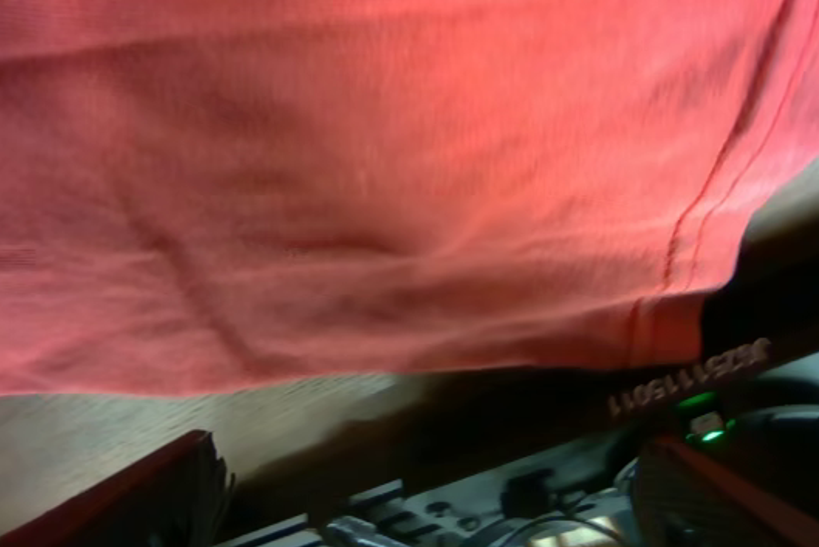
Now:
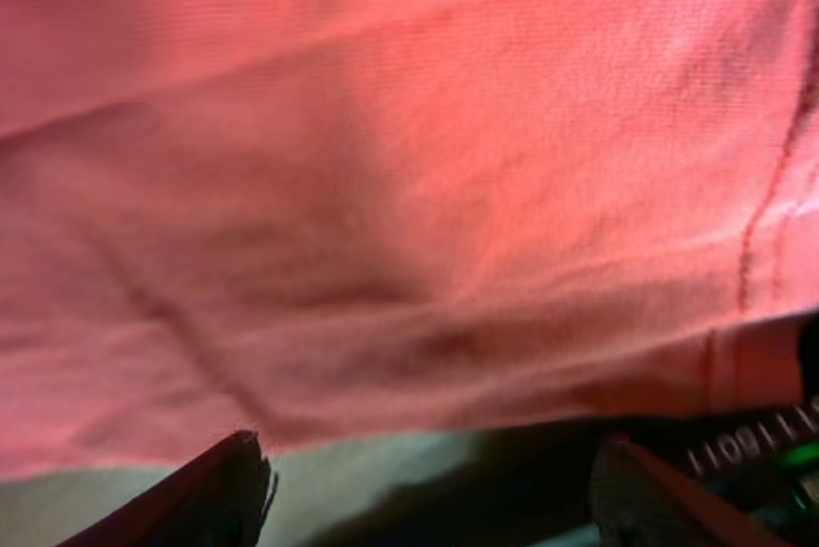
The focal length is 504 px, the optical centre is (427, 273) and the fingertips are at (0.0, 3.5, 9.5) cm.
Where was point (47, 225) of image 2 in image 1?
[59, 148]
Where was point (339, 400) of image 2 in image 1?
[314, 340]
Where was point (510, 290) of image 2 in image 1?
[486, 252]
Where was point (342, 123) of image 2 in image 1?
[373, 90]
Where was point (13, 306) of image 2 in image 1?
[3, 224]
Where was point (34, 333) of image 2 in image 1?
[20, 254]
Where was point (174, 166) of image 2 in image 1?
[207, 108]
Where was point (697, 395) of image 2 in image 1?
[620, 353]
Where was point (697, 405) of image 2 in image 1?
[619, 361]
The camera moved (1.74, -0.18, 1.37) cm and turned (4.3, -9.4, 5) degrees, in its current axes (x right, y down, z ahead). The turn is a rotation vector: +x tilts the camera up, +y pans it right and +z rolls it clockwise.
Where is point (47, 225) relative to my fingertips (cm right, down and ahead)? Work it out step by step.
Match in image 1: (59, 148)
Lens distortion: small
With the camera's turn undone = (59, 148) rotated by (-4.3, 9.4, -5) degrees = (170, 223)
Shift in x = 170 - 47 = 123 px
Pixels from centre = 170 - 427 = -257 px
Depth = (focal length * move right - pixels from centre * move ahead) / shift = (504 * 1.74 - (-257) * 1.37) / 123 = (876.96 - (-352.09)) / 123 = 1229.05 / 123 = 10.0 cm
Right of the camera = (x - centre x) * depth / focal length = (47 - 427) * 10.0 / 504 = -7.5 cm
Down from the camera = (y - centre y) * depth / focal length = (225 - 273) * 10.0 / 504 = -1.0 cm
From the fingertips = (right, down, depth) - fingertips = (-7.5, -1.0, 10.0) - (0.0, 3.5, 9.5) = (-7.5, -4.5, 0.5) cm
Would the fingertips close on that exact spot? no
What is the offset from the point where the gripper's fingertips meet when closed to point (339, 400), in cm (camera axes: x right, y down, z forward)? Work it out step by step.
Match in image 1: (314, 340)
Lens distortion: small
With the camera's turn undone = (314, 340) rotated by (-4.3, 9.4, -5) degrees = (405, 383)
Shift in x = 405 - 339 = 66 px
Pixels from centre = 405 - 427 = -22 px
Depth = (focal length * move right - pixels from centre * move ahead) / shift = (504 * 1.74 - (-22) * 1.37) / 66 = (876.96 - (-30.14)) / 66 = 907.1 / 66 = 13.7 cm
Right of the camera = (x - centre x) * depth / focal length = (339 - 427) * 13.7 / 504 = -2.4 cm
Down from the camera = (y - centre y) * depth / focal length = (400 - 273) * 13.7 / 504 = 3.5 cm
From the fingertips = (right, down, depth) - fingertips = (-2.4, 3.5, 13.7) - (0.0, 3.5, 9.5) = (-2.4, 0.0, 4.2) cm
Would the fingertips close on that exact spot? no
